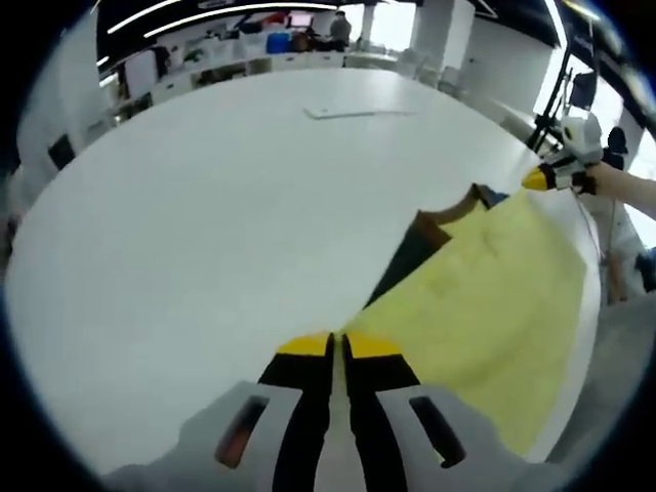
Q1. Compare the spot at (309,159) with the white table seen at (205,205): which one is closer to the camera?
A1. the white table seen at (205,205)

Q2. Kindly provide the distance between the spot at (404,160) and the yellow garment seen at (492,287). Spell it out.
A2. one hundred ninety-two millimetres

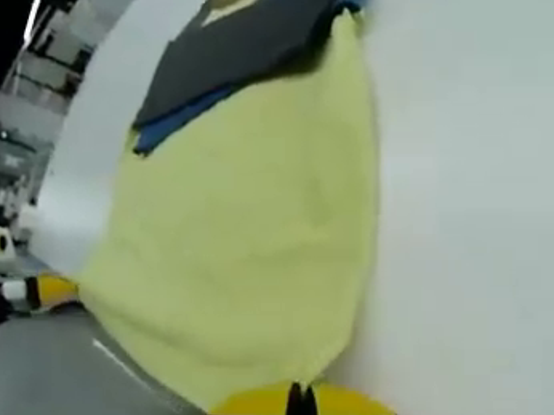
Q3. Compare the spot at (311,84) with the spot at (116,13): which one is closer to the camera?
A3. the spot at (311,84)

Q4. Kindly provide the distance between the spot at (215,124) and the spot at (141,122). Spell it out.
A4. one hundred sixty-nine millimetres

